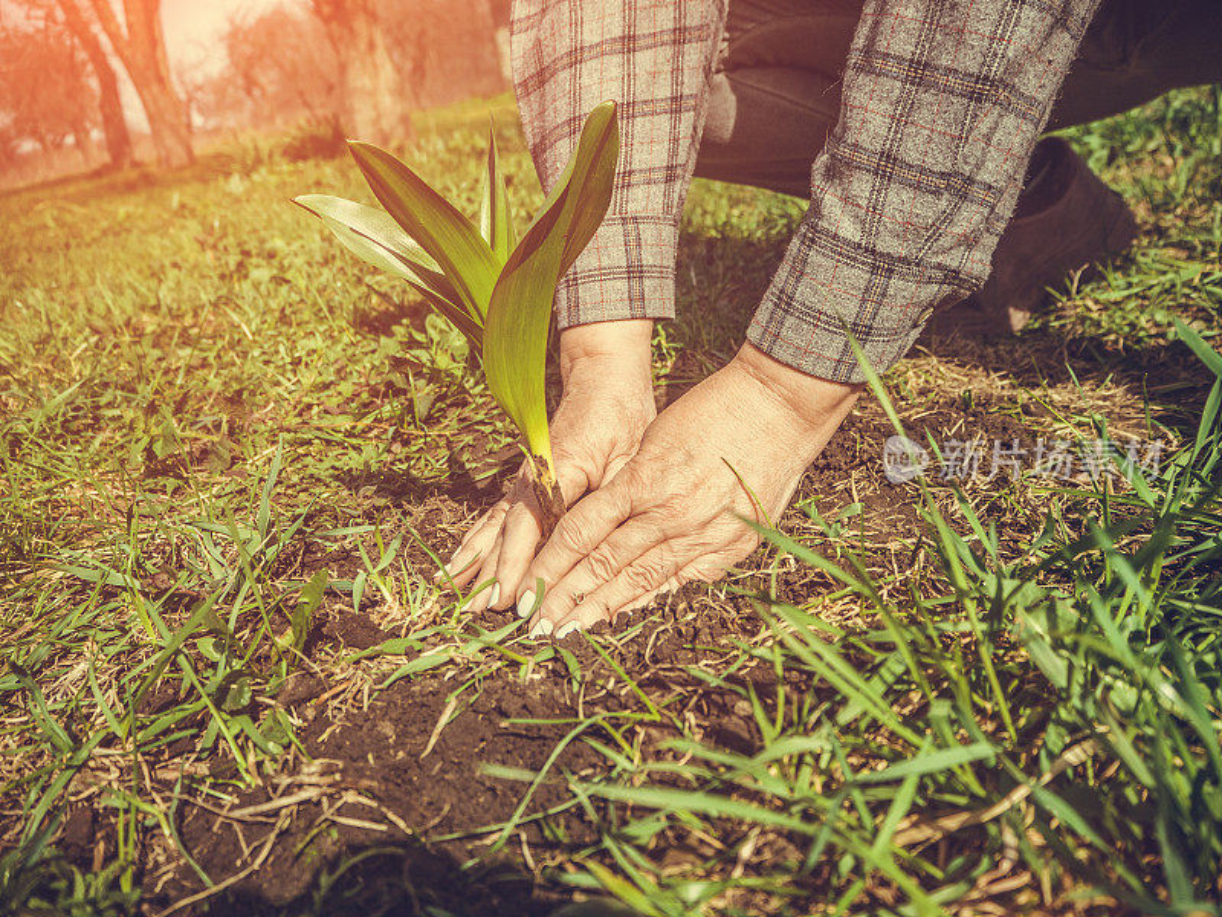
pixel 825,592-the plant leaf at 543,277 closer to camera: plant leaf at 543,277
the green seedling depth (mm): 357
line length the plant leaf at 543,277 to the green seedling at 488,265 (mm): 30
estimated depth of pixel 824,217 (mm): 390
